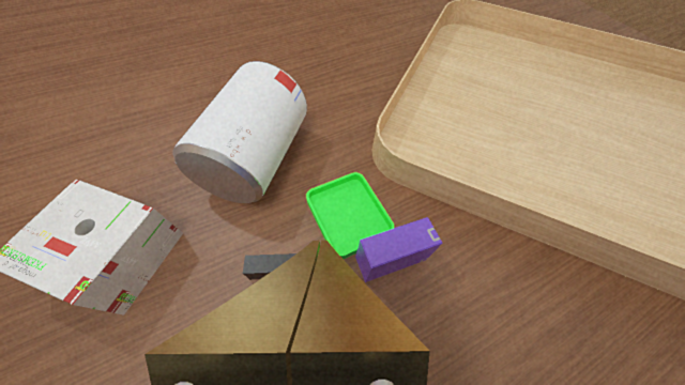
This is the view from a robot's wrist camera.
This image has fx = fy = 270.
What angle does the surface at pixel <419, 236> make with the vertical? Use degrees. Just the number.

90

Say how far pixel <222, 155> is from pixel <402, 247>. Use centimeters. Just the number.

14.1

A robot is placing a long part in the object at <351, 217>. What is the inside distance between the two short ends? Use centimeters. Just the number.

6.5

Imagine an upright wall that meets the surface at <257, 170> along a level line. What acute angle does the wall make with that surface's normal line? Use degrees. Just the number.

68

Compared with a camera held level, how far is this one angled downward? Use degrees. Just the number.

58

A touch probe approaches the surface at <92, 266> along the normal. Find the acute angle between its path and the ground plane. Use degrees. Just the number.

90

